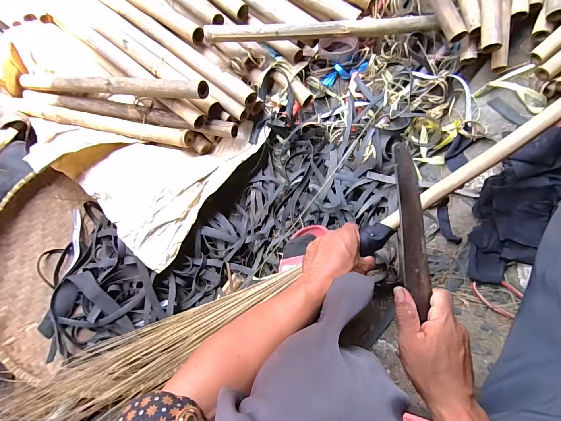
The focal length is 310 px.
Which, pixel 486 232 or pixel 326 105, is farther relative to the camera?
pixel 326 105

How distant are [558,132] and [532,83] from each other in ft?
0.43

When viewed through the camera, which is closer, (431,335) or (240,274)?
(431,335)

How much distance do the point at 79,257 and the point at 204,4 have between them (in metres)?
0.67

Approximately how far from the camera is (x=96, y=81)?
0.73 metres

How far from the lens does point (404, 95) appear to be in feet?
2.17

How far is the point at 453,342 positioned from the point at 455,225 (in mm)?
309

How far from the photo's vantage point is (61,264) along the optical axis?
746mm

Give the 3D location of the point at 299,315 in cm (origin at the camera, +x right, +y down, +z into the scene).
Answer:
(2.4, 12.9, 38.8)

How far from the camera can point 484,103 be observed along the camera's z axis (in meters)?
0.60

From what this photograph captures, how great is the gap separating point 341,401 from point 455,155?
0.57 meters

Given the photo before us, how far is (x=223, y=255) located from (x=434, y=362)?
0.49 m

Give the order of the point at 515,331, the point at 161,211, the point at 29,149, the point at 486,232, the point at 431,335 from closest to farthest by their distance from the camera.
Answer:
the point at 431,335 < the point at 515,331 < the point at 486,232 < the point at 161,211 < the point at 29,149

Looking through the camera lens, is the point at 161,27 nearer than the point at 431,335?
No

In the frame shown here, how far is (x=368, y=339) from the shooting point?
597 millimetres

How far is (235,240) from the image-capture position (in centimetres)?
71.0

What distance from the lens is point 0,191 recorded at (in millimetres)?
737

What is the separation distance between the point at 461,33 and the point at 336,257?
495 mm

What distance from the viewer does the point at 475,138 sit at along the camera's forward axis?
1.902ft

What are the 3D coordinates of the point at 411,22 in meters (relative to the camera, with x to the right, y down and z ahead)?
(0.270, -0.389, 0.649)

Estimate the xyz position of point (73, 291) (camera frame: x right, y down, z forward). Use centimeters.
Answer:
(-48.3, 18.9, 73.5)

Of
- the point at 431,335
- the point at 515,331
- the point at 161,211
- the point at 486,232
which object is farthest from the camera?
the point at 161,211

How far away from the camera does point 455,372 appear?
343 mm
